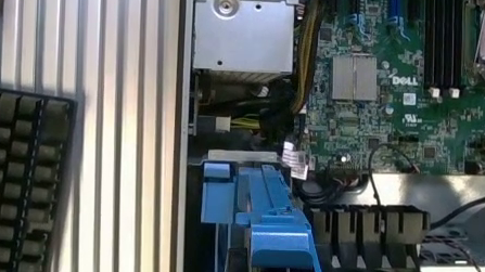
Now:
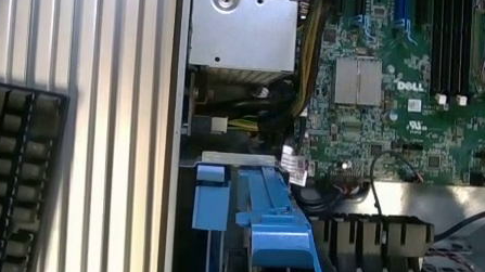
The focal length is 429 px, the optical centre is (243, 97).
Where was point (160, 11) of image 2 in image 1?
[161, 15]
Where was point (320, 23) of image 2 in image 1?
[316, 24]
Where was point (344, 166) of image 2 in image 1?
[343, 159]
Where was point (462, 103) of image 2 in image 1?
[455, 95]
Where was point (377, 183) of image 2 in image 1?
[375, 175]
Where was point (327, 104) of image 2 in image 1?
[325, 100]
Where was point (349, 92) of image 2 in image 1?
[346, 88]
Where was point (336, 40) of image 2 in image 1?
[332, 39]
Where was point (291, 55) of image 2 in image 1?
[289, 57]
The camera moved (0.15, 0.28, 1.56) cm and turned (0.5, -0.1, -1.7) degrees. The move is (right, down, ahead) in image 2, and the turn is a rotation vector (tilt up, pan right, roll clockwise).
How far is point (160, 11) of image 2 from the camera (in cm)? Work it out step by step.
Match in image 1: (161, 15)
Lens distortion: small
With the camera's turn undone = (161, 15) rotated by (-0.5, 0.1, 1.7) degrees = (164, 17)
Shift in y = 17 - 11 = 6 px, too small to triangulate
Estimated depth ~ 41.4 cm
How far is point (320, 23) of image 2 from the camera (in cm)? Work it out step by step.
Match in image 1: (316, 24)
Lens distortion: small
With the camera's turn undone = (316, 24) rotated by (-0.5, 0.1, 1.7) degrees = (319, 30)
Shift in y = 30 - 23 = 7 px, too small to triangulate
Estimated depth ~ 32.0 cm
